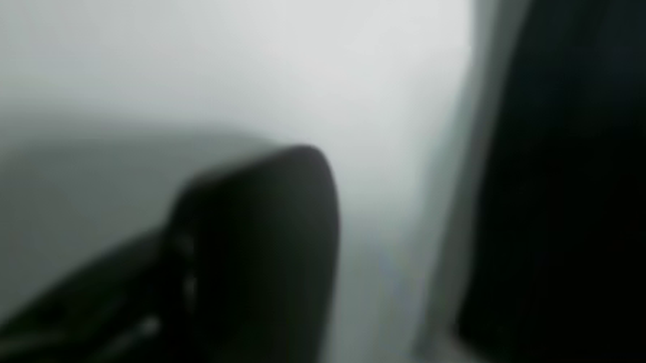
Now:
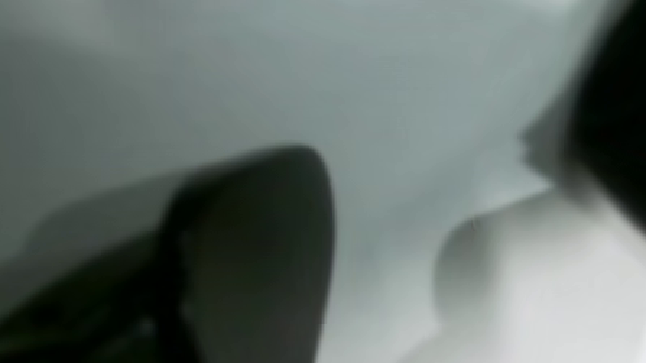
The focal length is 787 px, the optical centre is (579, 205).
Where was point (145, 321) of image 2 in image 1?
on the gripper
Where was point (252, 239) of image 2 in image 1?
on the gripper
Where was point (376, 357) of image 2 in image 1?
out of view
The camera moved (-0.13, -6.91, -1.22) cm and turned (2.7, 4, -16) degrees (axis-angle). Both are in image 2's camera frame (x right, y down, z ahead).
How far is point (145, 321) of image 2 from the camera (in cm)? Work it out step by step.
In image 1: it moves with the camera, so can't triangulate
Depth by eye: about 7.3 cm
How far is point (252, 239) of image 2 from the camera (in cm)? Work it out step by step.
In image 1: it moves with the camera, so can't triangulate
Depth by eye: about 8.7 cm
